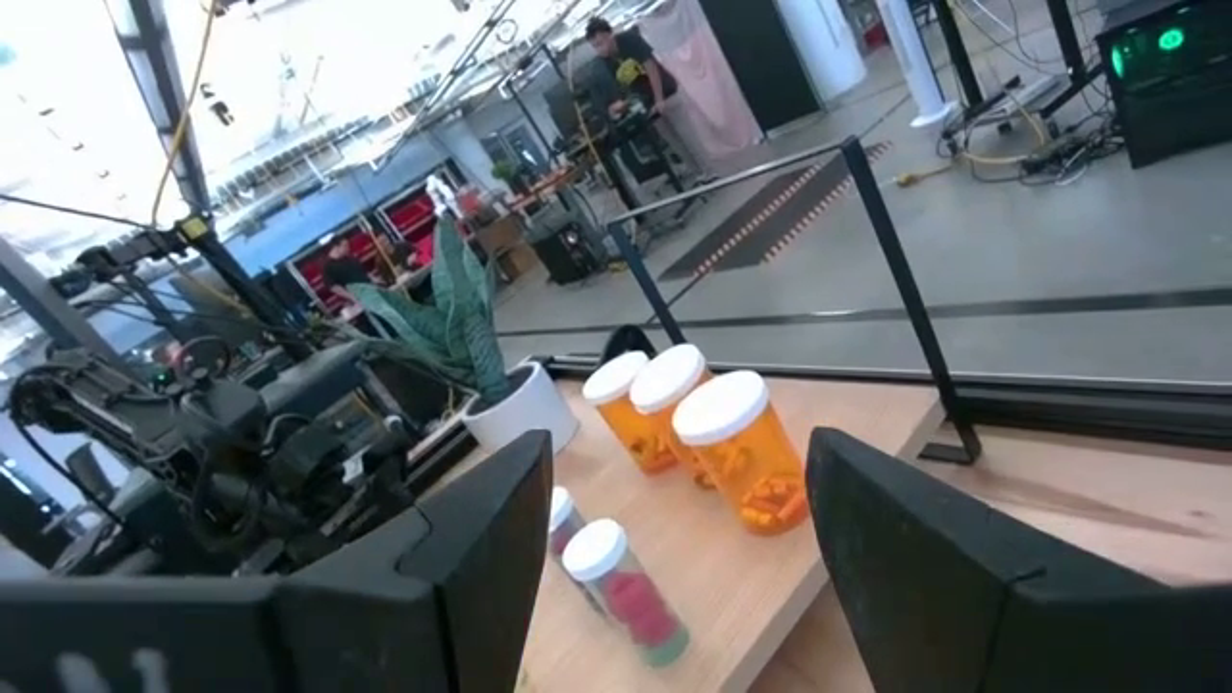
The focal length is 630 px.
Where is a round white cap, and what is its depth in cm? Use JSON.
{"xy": [609, 384], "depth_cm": 37.9}
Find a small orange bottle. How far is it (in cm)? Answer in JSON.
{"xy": [724, 422], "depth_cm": 26.9}
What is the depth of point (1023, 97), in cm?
268.6
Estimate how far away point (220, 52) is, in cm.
377.0
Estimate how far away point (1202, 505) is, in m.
0.24
